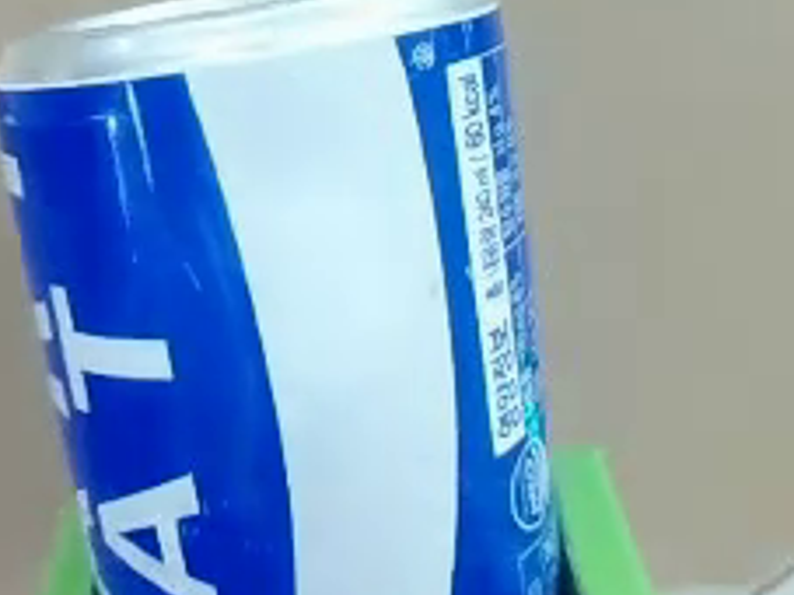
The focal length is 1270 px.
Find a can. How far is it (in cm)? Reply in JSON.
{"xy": [267, 292], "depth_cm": 10.6}
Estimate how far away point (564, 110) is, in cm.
42.9
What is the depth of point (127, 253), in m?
0.107
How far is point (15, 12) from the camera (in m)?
0.370
